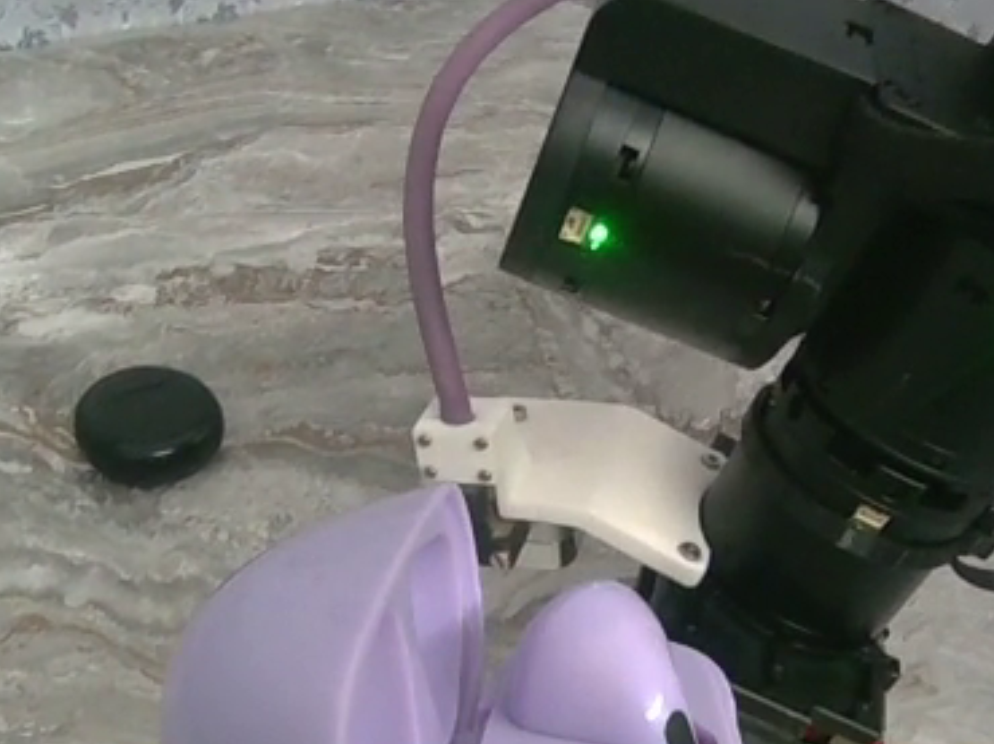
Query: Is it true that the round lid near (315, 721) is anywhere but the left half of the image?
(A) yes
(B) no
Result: (B)
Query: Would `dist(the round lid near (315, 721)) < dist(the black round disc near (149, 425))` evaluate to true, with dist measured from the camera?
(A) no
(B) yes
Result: (B)
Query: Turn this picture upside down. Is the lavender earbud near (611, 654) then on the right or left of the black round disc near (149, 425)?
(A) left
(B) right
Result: (A)
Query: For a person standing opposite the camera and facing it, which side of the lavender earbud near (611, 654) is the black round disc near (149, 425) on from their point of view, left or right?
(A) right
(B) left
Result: (A)
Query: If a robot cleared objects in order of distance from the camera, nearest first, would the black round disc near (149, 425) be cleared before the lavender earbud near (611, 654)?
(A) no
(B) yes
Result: (A)
